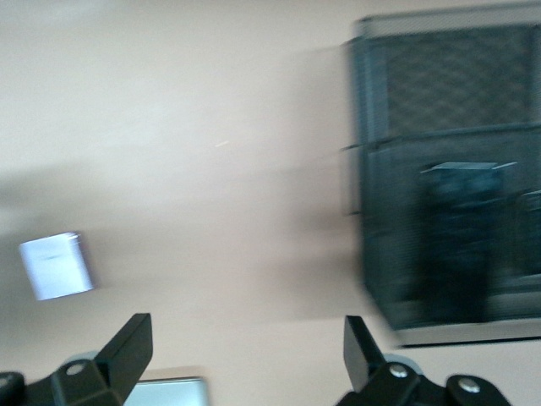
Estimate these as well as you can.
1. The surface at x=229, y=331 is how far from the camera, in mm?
472 mm
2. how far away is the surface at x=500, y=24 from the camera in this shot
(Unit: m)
0.410 m
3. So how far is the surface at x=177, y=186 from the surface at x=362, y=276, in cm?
28.1 cm
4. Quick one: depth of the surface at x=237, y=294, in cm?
46.5 cm
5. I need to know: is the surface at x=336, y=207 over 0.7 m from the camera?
no
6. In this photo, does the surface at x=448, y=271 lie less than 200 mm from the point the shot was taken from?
no
